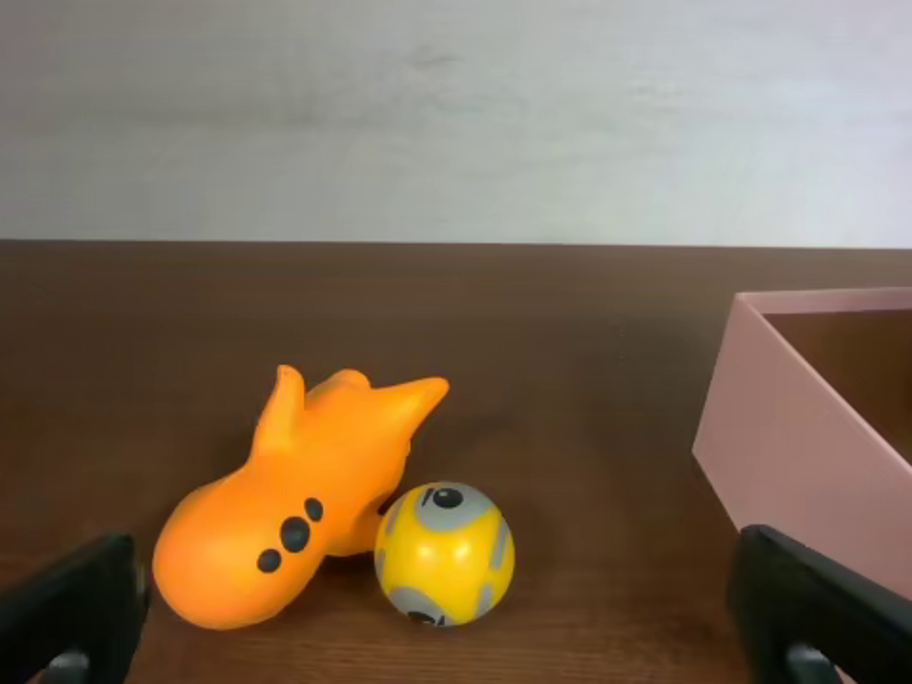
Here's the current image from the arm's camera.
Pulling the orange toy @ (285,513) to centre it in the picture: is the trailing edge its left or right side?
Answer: left
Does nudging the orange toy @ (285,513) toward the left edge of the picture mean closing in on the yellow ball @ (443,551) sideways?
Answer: no
